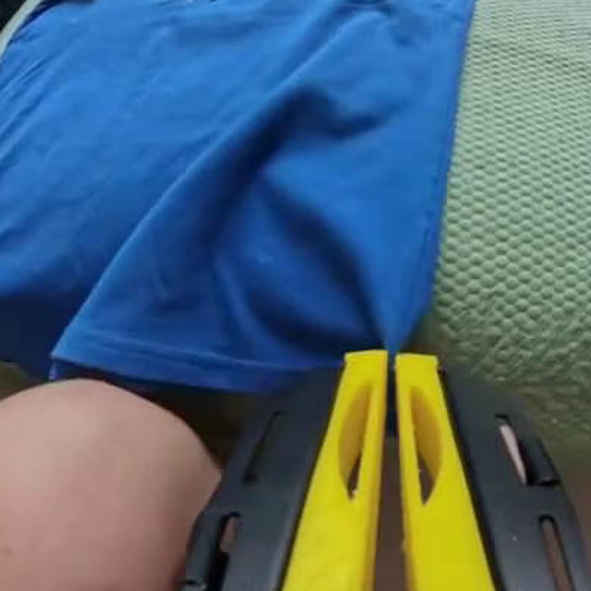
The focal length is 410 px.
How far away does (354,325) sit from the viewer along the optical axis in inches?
5.93

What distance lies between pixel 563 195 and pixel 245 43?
0.196 m

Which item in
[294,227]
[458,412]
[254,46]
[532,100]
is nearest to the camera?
[458,412]

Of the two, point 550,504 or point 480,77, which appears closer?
point 550,504

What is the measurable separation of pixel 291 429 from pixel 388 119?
154 millimetres

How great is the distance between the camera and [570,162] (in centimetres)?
17.8

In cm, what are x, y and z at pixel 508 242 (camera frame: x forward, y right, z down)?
(16.9, 9.3, -2.7)

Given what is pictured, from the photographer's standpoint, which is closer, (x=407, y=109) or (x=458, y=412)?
(x=458, y=412)

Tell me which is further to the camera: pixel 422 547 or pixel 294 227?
pixel 294 227

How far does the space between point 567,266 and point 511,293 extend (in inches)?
1.26

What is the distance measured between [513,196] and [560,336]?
6.9 cm

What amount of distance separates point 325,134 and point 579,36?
202 mm

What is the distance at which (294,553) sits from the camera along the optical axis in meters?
0.064

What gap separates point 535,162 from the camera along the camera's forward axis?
18.0 cm

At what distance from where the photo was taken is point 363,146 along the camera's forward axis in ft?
0.595

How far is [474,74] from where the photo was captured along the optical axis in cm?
20.7

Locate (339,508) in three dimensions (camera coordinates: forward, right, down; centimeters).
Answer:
(7.0, 0.7, 3.9)

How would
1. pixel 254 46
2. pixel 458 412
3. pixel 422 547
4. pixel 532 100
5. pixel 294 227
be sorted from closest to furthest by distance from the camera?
pixel 422 547 < pixel 458 412 < pixel 294 227 < pixel 532 100 < pixel 254 46

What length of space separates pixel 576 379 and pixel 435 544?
14.5 centimetres

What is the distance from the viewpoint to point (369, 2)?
0.218 m

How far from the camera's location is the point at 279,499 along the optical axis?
74 millimetres

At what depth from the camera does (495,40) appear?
216 millimetres

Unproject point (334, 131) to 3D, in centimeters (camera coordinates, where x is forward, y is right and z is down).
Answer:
(18.6, 1.5, -7.5)
